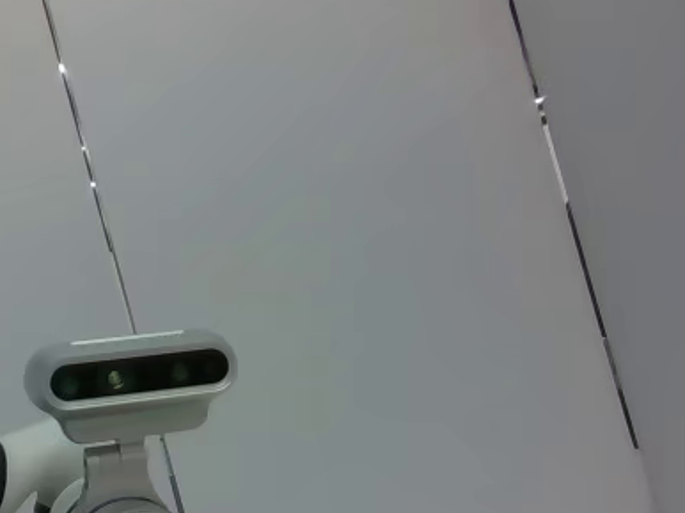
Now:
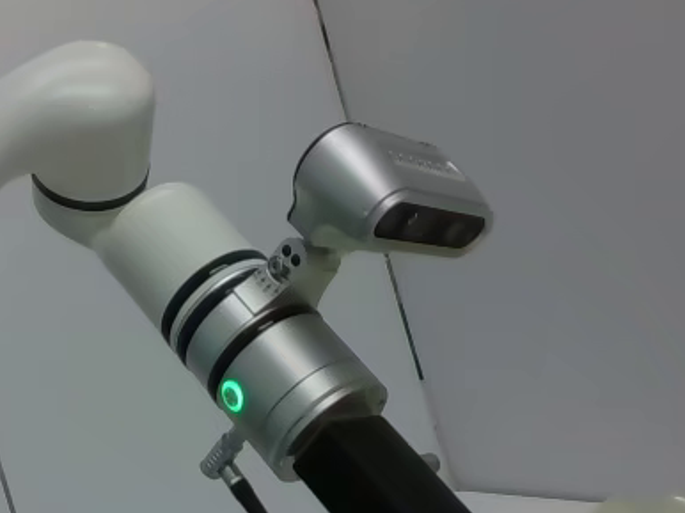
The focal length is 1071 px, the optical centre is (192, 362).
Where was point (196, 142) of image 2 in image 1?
[393, 217]
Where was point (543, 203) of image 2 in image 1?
out of view
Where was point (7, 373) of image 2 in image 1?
[197, 451]
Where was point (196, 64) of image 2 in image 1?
[394, 138]
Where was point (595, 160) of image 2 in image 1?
out of view
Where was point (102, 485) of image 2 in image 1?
out of view
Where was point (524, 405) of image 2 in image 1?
out of view
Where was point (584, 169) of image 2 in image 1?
out of view
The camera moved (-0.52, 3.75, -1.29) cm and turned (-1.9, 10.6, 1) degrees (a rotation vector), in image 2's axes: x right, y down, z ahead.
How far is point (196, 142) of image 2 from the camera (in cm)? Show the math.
Same point in image 1: (393, 217)
Lens distortion: small
With the camera's turn undone = (393, 217) rotated by (1.9, -10.6, -1) degrees = (190, 182)
Parallax in y = 182 - 142 = 40 px
Pixels from centre = 182 - 362 = -180 px
Depth = (focal length * move down - pixels from centre * move ahead) / parallax = (1071 * 3.75 - (-180) * (-1.29)) / 40 = (4016.25 - 232.2) / 40 = 3784.05 / 40 = 94.6 cm
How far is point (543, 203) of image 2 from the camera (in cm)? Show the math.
Same point in image 1: out of view, so can't triangulate
Depth by eye ~ 79.7 cm
